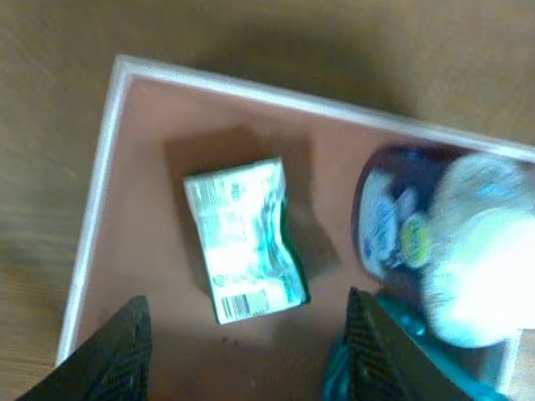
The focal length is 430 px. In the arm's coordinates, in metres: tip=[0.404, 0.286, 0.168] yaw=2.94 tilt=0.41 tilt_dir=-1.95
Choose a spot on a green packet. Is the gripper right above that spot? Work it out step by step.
Green packet: at (234, 196)
Spot straight below the gripper: (214, 221)
Offset right in the image ≈ 0.011 m
Offset up in the image ≈ 0.013 m
Image right, in the arm's axes = (cos(yaw), sin(yaw)) = (cos(2.94), sin(2.94)) = (-0.980, 0.200)
Image up, in the arm's axes = (-sin(yaw), cos(yaw)) = (-0.200, -0.980)
Move = offset right × image right + offset up × image up = 0.011 × (-0.980, 0.200) + 0.013 × (-0.200, -0.980) = (-0.013, -0.011) m
New position = tip + move = (0.404, 0.286) + (-0.013, -0.011) = (0.391, 0.275) m
Length of the move = √((-0.013)² + (-0.011)²) = 0.017 m
Lined up (within 0.02 m)? 0.017 < 0.02, so yes
